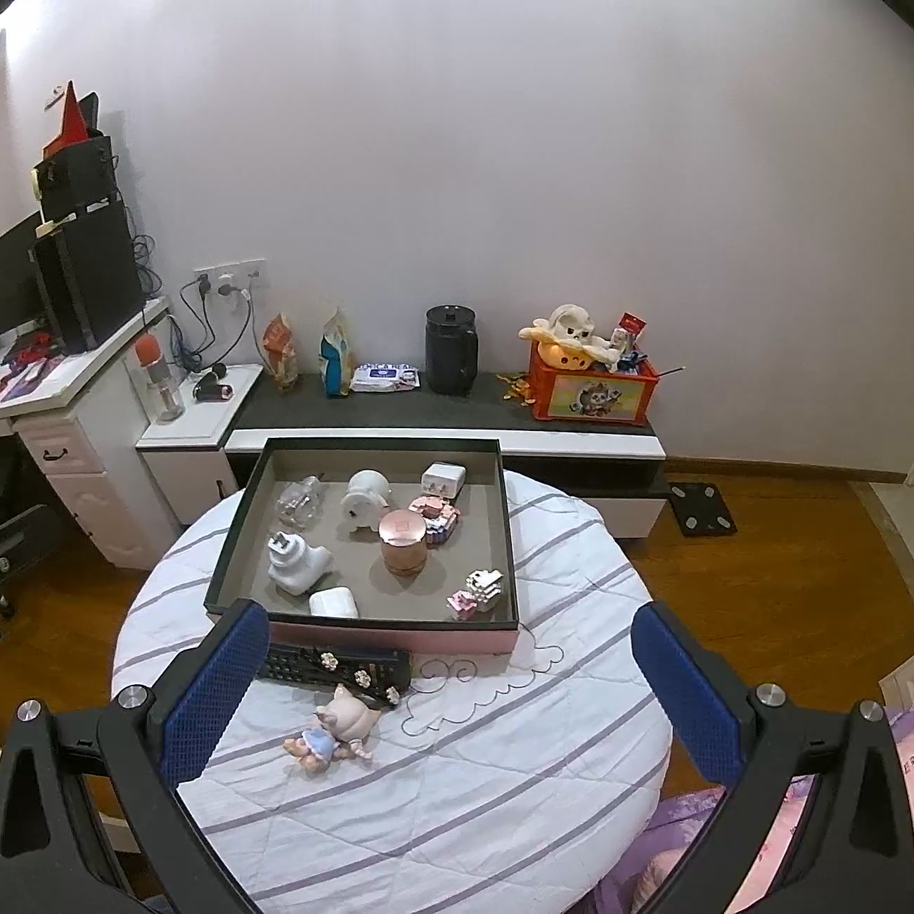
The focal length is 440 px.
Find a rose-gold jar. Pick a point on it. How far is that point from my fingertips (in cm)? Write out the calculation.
Where the fingertips would meet: pixel (451, 601), depth ≈ 12.9 cm
Rose-gold jar: pixel (403, 531), depth ≈ 40.0 cm
Ahead = object depth - fingertip depth = 40.0 - 12.9 = 27.1 cm
Right of the fingertips ≈ -4.3 cm
Down from the fingertips ≈ 1.0 cm
Total distance = √(ahead² + right² + down²) = √(27.1² + (-4.3)² + 1.0²) = 27.5 cm
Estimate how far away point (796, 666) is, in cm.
94.4
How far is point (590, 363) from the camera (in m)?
0.998
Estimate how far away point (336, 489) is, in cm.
50.7
